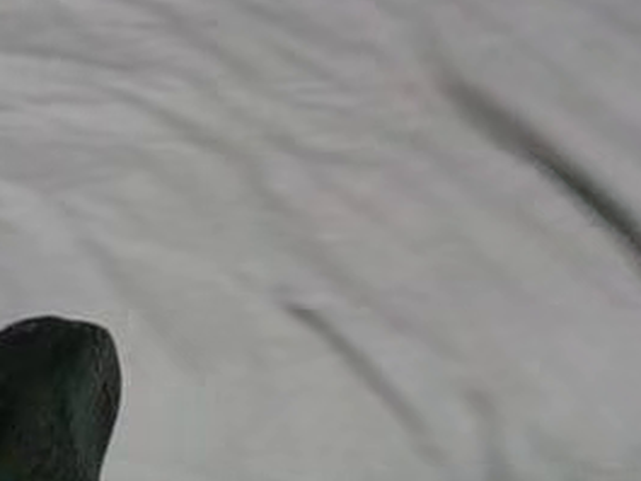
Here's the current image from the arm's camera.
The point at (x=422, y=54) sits 86 centimeters from the camera.
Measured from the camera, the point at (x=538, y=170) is 67 centimeters away.
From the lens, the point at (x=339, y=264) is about 61 centimeters away.
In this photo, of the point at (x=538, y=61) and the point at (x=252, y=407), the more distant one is the point at (x=538, y=61).
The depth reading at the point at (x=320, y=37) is 91 centimeters.
